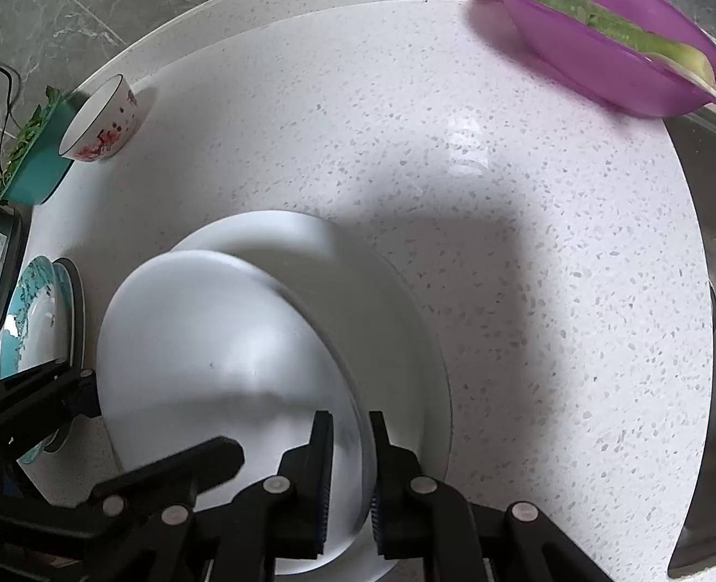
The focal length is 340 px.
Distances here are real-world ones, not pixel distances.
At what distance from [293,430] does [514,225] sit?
0.152 meters

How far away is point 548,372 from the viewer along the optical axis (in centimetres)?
14.0

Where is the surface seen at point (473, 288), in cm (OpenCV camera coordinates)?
(5.7, -0.2, 16.1)

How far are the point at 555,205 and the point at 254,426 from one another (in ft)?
0.645

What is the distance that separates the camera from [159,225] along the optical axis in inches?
9.21

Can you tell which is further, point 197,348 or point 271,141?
point 271,141

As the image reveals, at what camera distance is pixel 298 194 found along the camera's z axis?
0.665 feet

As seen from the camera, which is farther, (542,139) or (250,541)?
(542,139)

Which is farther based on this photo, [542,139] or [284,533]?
[542,139]

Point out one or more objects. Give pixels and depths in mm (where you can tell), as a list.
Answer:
- smaller white plate (213, 350): 147 mm
- larger white plate (398, 340)
- small floral bowl (101, 122): 243 mm
- purple bowl (585, 60)
- teal-patterned plate (34, 313)

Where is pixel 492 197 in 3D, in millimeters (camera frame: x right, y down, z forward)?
(74, -53, 171)

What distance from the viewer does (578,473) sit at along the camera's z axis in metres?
0.121

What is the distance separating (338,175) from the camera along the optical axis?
7.84 inches

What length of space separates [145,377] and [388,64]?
26.6cm

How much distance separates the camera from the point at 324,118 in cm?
21.7

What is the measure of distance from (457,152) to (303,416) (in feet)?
0.554

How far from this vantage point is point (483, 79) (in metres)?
0.197

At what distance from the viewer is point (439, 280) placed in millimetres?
166
